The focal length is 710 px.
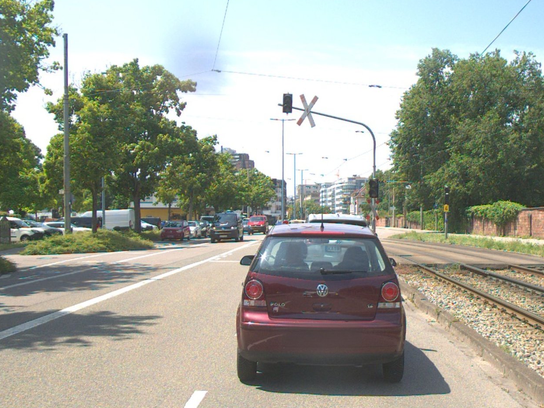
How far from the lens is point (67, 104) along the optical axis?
1494 inches

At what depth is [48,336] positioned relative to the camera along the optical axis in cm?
922

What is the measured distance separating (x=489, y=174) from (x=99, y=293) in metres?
56.4

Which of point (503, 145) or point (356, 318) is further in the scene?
point (503, 145)

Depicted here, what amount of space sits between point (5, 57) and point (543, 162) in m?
60.6

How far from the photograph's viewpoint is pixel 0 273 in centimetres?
2235

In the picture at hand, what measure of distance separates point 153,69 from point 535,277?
36.2 metres

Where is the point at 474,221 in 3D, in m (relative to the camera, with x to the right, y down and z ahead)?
(18.87, 1.53, 64.65)

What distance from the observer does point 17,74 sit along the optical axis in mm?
21626

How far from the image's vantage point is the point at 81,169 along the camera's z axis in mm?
39427

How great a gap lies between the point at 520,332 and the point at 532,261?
1499cm

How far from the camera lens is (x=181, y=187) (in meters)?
71.9

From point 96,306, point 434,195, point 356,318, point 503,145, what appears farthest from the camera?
point 434,195

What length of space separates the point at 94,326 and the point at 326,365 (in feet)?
16.6

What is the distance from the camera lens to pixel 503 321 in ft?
35.2

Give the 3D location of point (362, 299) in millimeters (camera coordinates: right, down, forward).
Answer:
(804, 811, 6237)

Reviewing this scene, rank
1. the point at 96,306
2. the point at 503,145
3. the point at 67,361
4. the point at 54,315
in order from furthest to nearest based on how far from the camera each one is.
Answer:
the point at 503,145
the point at 96,306
the point at 54,315
the point at 67,361

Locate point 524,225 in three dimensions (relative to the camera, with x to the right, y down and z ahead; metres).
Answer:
(17.80, 1.45, 48.73)

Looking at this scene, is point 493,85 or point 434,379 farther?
point 493,85

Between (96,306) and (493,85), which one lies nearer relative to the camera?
(96,306)

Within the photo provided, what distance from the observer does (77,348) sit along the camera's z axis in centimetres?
839

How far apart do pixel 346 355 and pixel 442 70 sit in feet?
225

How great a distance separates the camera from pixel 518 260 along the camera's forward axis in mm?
23850
